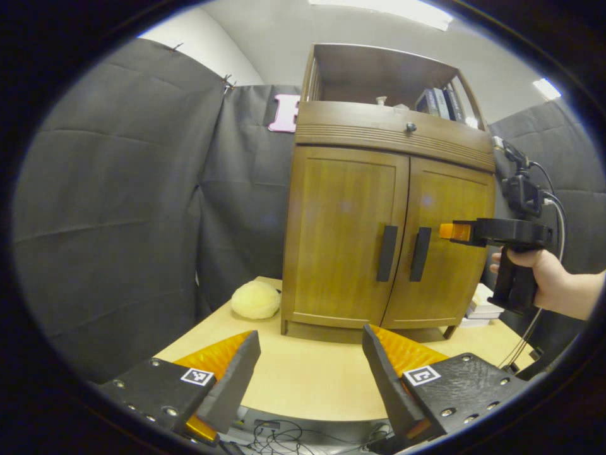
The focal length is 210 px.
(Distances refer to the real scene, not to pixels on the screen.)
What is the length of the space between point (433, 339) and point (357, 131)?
79.0cm

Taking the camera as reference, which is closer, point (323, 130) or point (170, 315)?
point (323, 130)

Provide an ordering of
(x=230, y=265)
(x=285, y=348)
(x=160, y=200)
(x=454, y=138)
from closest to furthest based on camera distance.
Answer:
1. (x=454, y=138)
2. (x=285, y=348)
3. (x=160, y=200)
4. (x=230, y=265)

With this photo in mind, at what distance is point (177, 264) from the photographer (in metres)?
0.87

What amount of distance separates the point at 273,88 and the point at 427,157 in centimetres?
120.1

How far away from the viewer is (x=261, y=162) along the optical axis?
3.610 ft

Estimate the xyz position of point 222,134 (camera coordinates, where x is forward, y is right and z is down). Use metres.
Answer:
(1.050, -0.497, -0.645)

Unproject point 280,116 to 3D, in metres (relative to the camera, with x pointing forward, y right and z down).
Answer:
(1.089, -0.144, -0.793)

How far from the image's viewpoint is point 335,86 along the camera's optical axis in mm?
792

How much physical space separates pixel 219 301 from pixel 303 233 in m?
1.02

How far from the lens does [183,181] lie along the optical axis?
0.87 meters

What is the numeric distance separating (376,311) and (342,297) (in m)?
0.11

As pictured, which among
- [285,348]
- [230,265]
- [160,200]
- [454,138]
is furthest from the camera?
[230,265]

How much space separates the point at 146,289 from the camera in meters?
0.67

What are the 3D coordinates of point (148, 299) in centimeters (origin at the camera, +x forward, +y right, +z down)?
(67.3, -72.0, 37.8)

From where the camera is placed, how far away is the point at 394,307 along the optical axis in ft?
1.56

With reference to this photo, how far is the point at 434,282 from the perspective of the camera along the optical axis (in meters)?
0.45

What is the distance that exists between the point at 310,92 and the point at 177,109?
2.254 feet

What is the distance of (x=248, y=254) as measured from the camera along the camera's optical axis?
3.777 feet

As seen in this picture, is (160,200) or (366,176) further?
(160,200)

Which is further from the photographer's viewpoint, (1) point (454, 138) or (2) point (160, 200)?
(2) point (160, 200)

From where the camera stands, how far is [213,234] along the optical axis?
1.11 meters

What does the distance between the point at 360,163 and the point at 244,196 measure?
81.0cm
